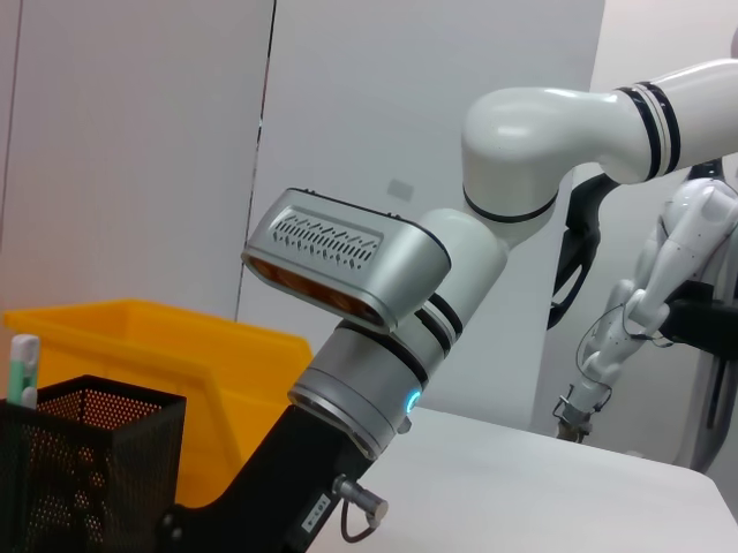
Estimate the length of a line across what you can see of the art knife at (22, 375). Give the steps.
True size ~ 3.9 cm
Edges: (21, 406), (25, 334)
Apparent size = sqrt((25 - 21)**2 + (406 - 334)**2) = 72 px
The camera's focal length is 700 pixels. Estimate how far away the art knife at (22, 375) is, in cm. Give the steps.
Distance = focal length * true size / apparent size = 700 * 3.9 / 72 = 37.9 cm
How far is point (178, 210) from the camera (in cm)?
76.7
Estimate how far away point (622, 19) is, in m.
2.317
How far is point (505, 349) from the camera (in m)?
0.851
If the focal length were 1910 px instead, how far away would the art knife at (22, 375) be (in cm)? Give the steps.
Distance = focal length * true size / apparent size = 1910 * 3.9 / 72 = 103.5 cm
